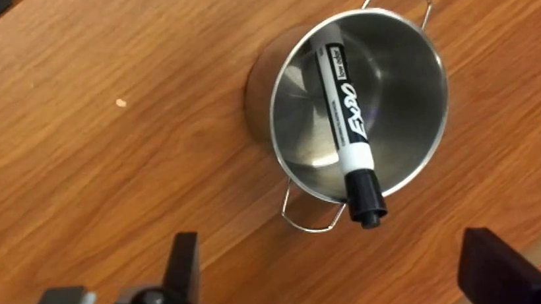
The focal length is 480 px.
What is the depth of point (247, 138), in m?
0.293
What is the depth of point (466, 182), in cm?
33.1
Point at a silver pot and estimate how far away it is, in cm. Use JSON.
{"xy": [398, 74], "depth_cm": 26.8}
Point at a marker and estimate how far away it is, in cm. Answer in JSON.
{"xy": [366, 202], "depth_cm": 23.1}
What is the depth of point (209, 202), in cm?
29.9
